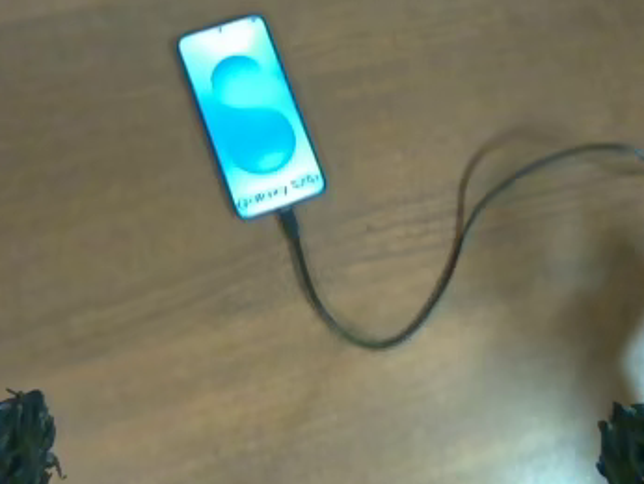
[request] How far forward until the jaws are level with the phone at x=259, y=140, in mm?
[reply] 390mm ahead.
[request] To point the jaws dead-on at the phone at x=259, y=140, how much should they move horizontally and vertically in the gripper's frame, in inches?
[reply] Go 2.5in to the left and 3.4in down.
